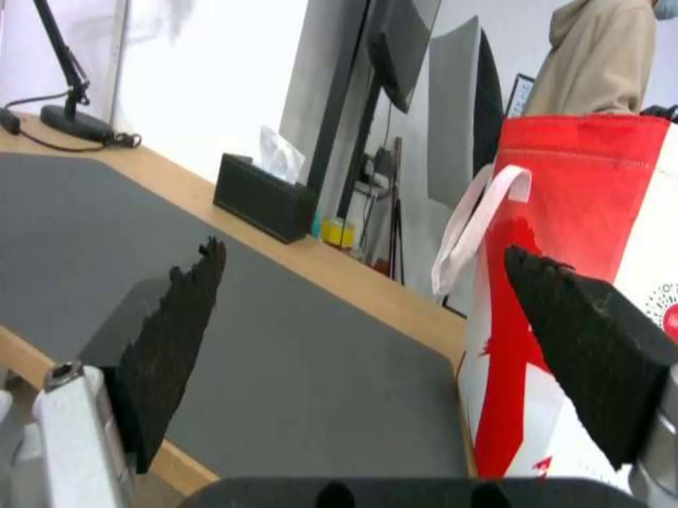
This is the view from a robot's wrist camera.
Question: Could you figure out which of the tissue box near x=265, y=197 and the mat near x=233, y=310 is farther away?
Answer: the tissue box

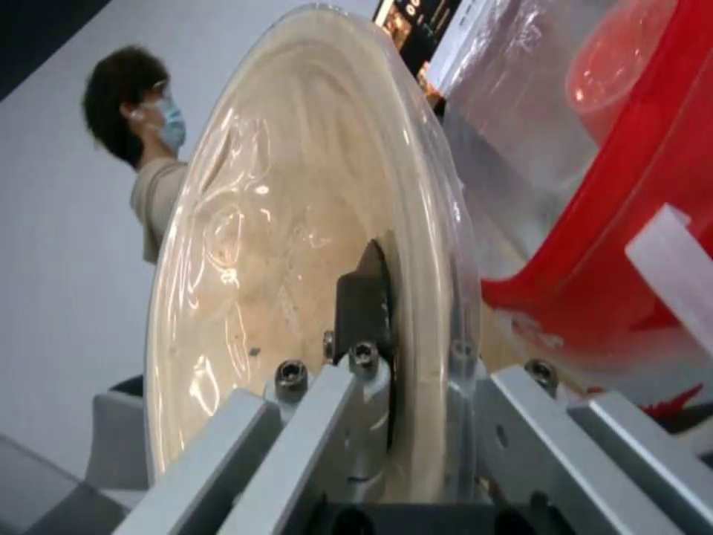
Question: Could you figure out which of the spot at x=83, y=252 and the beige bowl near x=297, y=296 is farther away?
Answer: the spot at x=83, y=252

